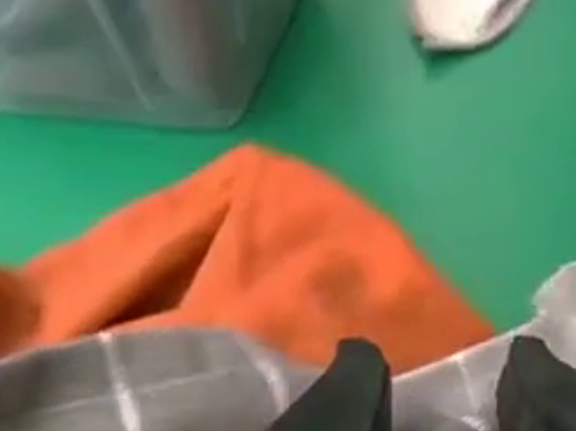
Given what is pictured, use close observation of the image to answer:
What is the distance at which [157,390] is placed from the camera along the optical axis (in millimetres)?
148

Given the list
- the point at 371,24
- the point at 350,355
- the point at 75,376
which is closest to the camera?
the point at 350,355

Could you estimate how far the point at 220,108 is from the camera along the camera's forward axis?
0.341 meters

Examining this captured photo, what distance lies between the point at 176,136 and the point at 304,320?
0.145 m

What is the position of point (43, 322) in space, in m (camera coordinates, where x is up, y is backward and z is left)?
(-0.036, -0.259, 0.081)

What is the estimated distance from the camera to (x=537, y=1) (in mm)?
375

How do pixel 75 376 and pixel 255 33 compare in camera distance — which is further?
pixel 255 33

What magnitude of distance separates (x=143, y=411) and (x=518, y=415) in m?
0.080

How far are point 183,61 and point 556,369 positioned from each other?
264mm

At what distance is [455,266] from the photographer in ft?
0.905

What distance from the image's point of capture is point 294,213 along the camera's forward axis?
10.78 inches

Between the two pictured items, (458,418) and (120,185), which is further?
(120,185)

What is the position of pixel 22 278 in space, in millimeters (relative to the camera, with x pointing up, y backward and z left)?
(-22, -277, 93)

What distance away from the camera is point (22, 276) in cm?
27.9

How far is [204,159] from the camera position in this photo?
33.9 centimetres

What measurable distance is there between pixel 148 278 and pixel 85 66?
0.403 feet

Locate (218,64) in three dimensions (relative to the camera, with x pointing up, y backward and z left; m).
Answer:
(0.064, -0.329, 0.029)

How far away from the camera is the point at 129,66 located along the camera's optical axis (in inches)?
13.30

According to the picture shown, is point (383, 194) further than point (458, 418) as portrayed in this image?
Yes

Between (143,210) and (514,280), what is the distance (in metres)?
0.145

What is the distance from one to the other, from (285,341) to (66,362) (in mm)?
99

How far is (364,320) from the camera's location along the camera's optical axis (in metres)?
0.240

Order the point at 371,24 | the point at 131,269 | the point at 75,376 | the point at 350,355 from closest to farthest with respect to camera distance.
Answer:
the point at 350,355 → the point at 75,376 → the point at 131,269 → the point at 371,24
